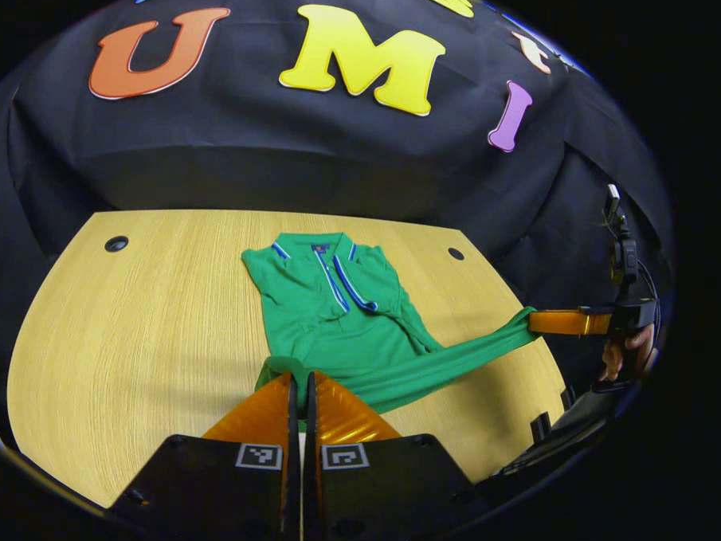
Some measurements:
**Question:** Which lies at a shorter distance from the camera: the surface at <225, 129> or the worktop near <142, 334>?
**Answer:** I'd say the worktop near <142, 334>.

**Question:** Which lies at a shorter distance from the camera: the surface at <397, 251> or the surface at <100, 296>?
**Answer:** I'd say the surface at <100, 296>.

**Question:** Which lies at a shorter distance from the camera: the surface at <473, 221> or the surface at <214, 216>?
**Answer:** I'd say the surface at <214, 216>.

